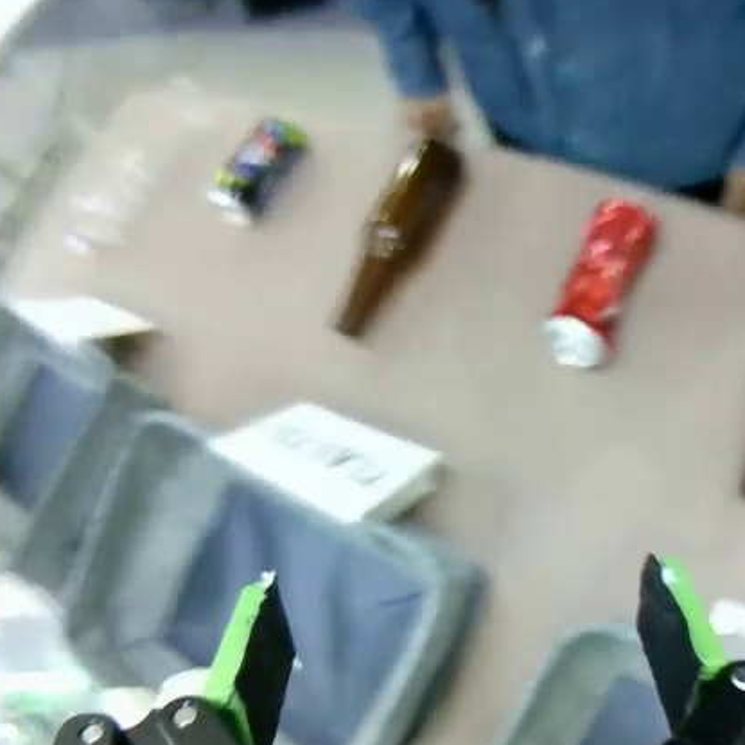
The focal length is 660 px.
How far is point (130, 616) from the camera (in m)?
0.515
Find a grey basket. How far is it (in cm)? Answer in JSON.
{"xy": [589, 726], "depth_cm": 39.5}
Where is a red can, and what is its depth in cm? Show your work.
Pixel: (622, 232)
Edges: (572, 272), (624, 296)
Size in pixels = √((624 - 572)² + (296 - 272)²) = 57 px
Physical size ≈ 4.3 cm
Distance from the camera = focal length · physical size / size in pixels = 660 · 4.3 / 57 = 49.8 cm
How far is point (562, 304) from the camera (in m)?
0.461
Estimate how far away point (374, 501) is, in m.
0.408
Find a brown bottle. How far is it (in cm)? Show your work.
Pixel: (413, 205)
Edges: (368, 224), (419, 253)
Size in pixels = √((419 - 368)² + (253 - 224)²) = 59 px
Physical size ≈ 5.0 cm
Distance from the camera = focal length · physical size / size in pixels = 660 · 5.0 / 59 = 55.9 cm
